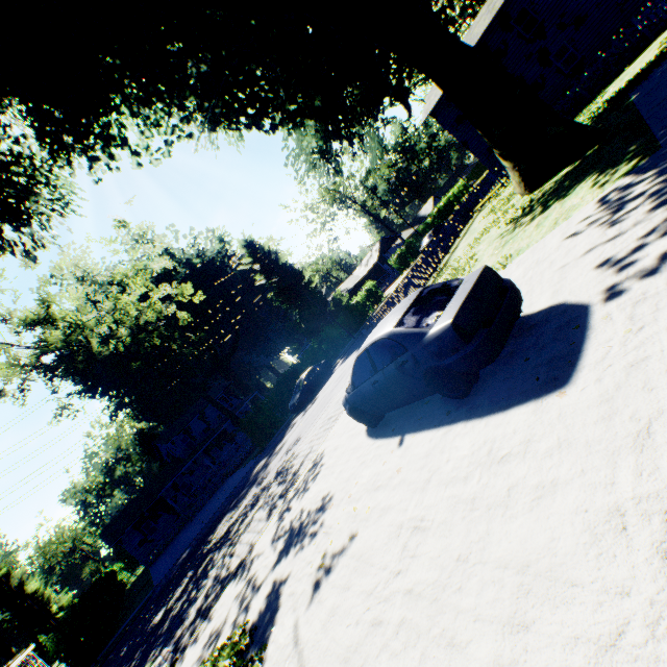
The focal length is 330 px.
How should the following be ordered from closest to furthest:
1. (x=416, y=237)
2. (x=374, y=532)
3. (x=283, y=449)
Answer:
(x=374, y=532), (x=283, y=449), (x=416, y=237)

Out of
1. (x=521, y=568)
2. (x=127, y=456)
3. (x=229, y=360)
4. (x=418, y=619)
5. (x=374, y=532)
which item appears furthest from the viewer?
(x=127, y=456)

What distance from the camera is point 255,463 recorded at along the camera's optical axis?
23328 mm

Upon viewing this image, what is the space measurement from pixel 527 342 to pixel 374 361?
2.55m

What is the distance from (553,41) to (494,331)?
93.0 feet

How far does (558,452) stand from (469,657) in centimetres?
175

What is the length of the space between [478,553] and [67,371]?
33114mm

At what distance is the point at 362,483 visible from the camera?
6.12 m

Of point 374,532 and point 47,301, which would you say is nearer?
point 374,532

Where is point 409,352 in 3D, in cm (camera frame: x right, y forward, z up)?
(123, 544, -31)

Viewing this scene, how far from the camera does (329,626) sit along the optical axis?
153 inches

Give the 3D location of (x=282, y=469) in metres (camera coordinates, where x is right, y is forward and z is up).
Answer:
(-2.02, 13.30, -5.43)

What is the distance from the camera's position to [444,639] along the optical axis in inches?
103

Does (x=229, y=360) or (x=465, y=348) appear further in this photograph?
(x=229, y=360)

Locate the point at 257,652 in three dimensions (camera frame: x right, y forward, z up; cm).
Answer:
(-108, 477, -456)

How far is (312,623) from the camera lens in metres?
4.21

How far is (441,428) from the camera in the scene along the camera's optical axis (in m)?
5.16

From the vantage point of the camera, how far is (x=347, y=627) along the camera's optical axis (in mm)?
3623

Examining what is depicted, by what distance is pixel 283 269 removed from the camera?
40875 mm

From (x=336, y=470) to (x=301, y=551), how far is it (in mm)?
2048

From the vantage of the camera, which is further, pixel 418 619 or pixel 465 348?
pixel 465 348

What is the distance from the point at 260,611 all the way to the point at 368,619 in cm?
329

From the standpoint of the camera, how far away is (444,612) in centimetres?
280
